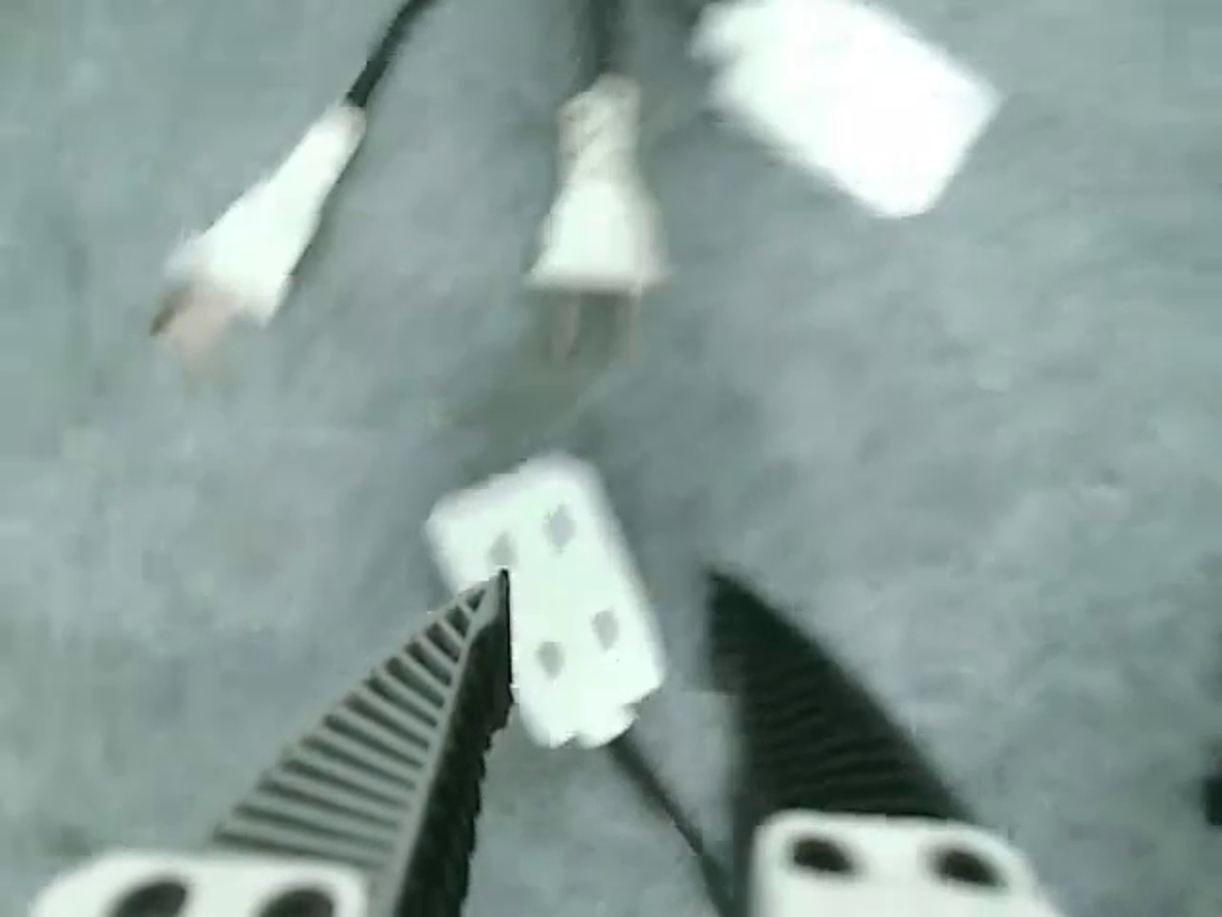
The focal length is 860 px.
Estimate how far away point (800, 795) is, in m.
0.084
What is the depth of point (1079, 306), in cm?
21.0
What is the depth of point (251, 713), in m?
0.157
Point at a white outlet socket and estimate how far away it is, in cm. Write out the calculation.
Pixel: (547, 598)
Opposite edges: (496, 473), (613, 737)
Size in pixels = sqrt((613 - 496)^2 + (737 - 473)^2) = 289 px
Real size ≈ 5.5 cm
Distance = focal length * real size / size in pixels = 860 * 5.5 / 289 = 16.4 cm
